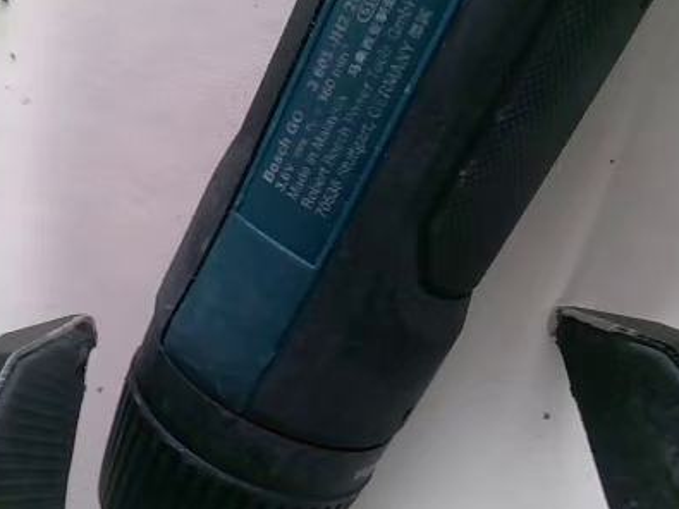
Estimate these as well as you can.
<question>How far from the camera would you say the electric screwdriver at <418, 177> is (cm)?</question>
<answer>7.4 cm</answer>
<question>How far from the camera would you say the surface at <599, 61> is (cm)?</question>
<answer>7.7 cm</answer>
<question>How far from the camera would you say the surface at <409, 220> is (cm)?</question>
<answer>7.6 cm</answer>
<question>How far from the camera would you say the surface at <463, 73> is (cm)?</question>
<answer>7.1 cm</answer>
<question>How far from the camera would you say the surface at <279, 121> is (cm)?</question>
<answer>7.8 cm</answer>
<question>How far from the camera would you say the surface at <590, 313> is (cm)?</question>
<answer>10.0 cm</answer>
